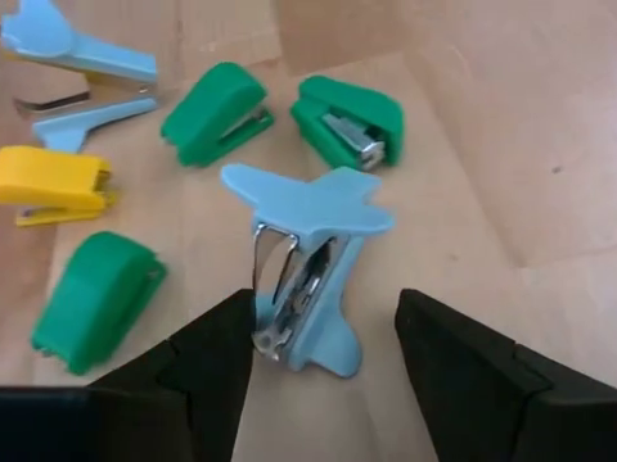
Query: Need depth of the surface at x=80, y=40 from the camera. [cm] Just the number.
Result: 14.5
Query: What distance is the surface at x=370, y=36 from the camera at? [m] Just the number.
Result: 0.174
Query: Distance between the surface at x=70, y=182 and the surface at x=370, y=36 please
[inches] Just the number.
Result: 5.1
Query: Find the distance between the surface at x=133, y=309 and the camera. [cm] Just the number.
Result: 11.8
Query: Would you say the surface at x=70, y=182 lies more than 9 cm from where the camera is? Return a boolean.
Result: True
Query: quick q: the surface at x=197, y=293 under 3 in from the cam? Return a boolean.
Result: False
